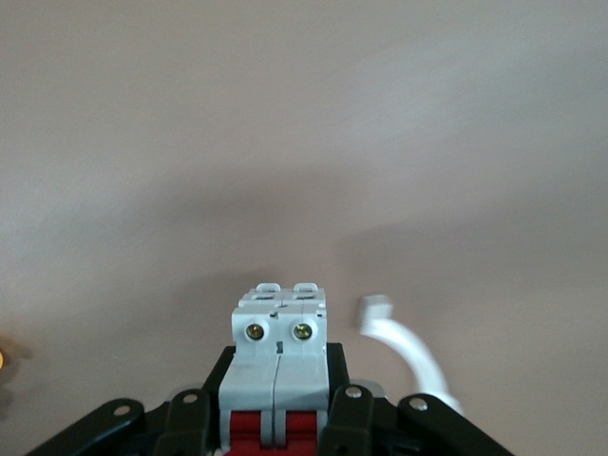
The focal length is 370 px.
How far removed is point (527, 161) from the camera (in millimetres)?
235

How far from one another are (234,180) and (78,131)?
4.24 inches

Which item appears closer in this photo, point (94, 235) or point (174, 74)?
point (174, 74)

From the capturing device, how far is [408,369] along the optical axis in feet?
0.869

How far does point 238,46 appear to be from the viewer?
0.227m

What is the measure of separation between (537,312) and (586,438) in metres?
0.110

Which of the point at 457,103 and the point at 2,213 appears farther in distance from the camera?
the point at 2,213

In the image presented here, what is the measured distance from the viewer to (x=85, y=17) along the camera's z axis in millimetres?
227

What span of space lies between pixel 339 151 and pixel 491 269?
13.1 cm

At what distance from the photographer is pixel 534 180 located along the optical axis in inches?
9.32

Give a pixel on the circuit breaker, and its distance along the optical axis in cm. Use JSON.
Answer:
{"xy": [280, 347], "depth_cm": 13.6}

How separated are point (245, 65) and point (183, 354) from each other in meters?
0.206

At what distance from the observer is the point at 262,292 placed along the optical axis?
0.548ft

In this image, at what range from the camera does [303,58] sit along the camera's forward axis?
22.7 cm

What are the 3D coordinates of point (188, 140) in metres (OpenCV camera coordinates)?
(-0.077, -0.058, 0.239)

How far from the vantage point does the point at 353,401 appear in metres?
0.111

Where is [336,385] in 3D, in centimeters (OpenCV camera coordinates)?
(1.0, 5.3, 12.4)

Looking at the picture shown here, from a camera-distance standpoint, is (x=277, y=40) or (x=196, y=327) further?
(x=196, y=327)
